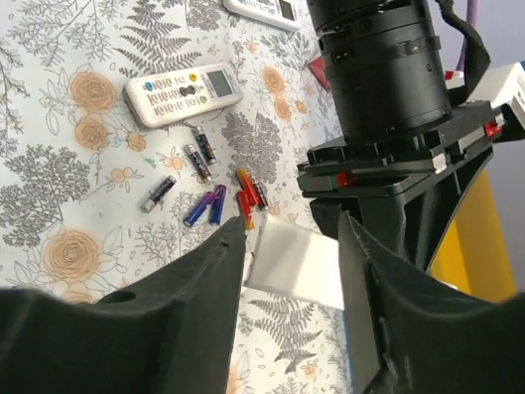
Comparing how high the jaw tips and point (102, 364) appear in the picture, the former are higher.
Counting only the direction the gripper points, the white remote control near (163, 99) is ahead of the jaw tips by 212 mm.
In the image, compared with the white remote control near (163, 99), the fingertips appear lower.
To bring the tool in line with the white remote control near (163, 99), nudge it left.
